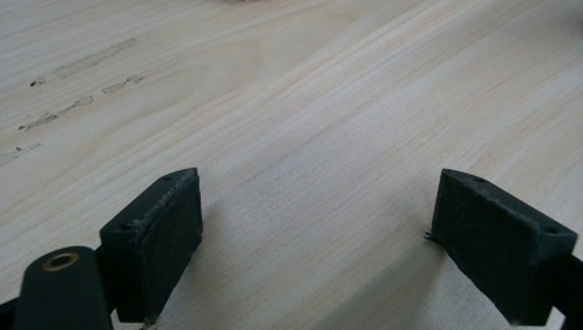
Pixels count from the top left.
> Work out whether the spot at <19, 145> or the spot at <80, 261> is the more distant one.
Probably the spot at <19, 145>.
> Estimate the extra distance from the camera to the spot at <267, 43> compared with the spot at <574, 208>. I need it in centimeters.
About 4.0 cm.
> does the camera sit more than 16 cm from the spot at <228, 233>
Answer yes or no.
No.
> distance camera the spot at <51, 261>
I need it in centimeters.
I'd say 5.7 cm.
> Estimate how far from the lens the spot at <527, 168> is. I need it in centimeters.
I'd estimate 11.5 cm.
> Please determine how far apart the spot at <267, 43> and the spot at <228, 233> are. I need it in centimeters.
Roughly 9.5 cm in a straight line.
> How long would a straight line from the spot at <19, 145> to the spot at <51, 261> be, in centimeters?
It's about 9.2 cm.
